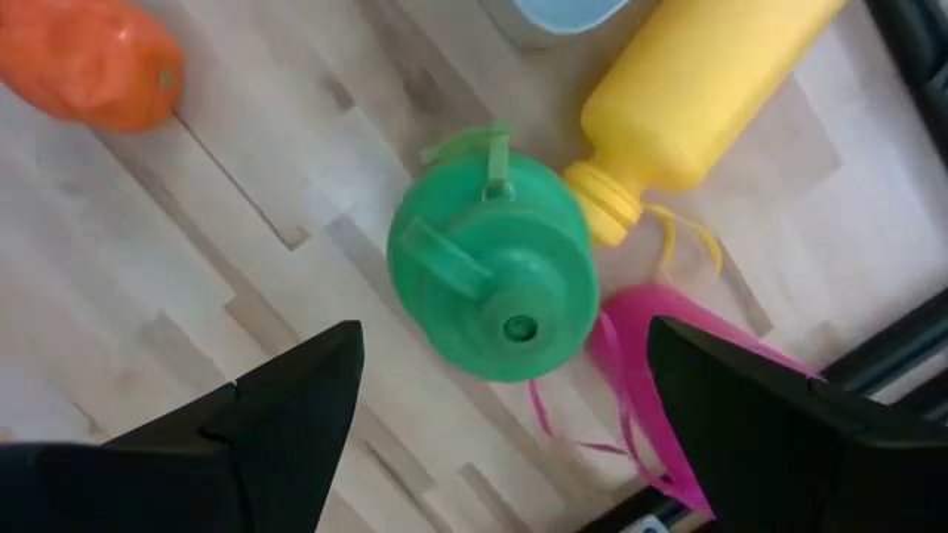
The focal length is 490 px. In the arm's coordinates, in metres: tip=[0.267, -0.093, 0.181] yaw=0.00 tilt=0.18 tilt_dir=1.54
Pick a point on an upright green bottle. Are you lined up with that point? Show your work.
Upright green bottle: pixel (489, 274)
Where the gripper would land: (519, 346)
Error right in the image ≈ -0.006 m
Error up in the image ≈ 0.015 m
Image right, in the arm's axes = (cos(yaw), sin(yaw)) = (cos(0.00), sin(0.00)) = (1.000, 0.000)
Image up, in the arm's axes = (-sin(yaw), cos(yaw)) = (0.000, 1.000)
Move = error right × image right + error up × image up = -0.006 × (1.000, 0.000) + 0.015 × (0.000, 1.000) = (-0.006, 0.015) m
Goal = tip + move = (0.267, -0.093) + (-0.006, 0.015) = (0.261, -0.078) m
Length of the move = √((-0.006)² + 0.015²) = 0.016 m
Lined up (within 0.02 m)? 0.016 < 0.02, so yes
